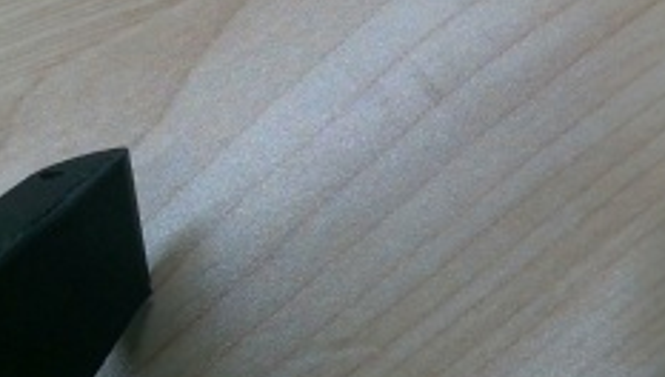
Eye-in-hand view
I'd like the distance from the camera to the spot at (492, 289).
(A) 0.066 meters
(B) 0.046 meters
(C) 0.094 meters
C
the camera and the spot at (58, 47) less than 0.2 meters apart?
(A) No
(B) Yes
B
